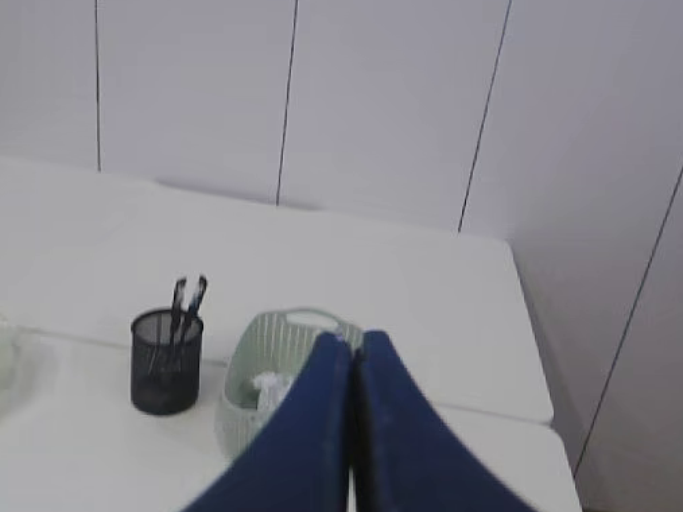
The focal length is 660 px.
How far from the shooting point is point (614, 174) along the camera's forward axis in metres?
1.262

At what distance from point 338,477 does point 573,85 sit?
48.71 inches

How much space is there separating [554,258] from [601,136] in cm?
27.4

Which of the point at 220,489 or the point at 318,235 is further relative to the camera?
the point at 318,235

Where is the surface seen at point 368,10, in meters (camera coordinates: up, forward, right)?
(0.448, 1.181, 0.049)

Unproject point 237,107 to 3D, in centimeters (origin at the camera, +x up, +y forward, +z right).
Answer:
(29.9, 131.4, -20.8)

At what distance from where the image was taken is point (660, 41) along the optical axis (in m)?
1.134

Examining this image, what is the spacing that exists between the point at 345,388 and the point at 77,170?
1486 millimetres

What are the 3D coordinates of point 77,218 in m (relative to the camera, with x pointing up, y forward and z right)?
(0.070, 1.251, -0.493)

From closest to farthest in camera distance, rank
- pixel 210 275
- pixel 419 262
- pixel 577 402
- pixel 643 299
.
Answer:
pixel 210 275, pixel 419 262, pixel 643 299, pixel 577 402

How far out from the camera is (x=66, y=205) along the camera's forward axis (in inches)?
51.13

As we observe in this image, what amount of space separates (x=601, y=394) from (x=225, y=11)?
114.7cm

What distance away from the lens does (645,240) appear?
132.0 cm

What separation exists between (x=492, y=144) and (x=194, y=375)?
75.0 centimetres

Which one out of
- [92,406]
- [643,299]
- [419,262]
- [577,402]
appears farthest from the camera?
[577,402]

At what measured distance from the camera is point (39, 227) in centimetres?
120.8

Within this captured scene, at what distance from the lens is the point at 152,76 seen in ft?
4.308

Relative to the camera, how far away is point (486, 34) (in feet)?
3.842

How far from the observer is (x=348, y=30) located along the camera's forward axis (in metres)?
1.204

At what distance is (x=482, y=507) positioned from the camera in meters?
0.069

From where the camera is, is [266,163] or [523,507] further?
[266,163]

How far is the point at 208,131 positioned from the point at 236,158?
79 millimetres

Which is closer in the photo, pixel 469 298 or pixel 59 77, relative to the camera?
pixel 469 298
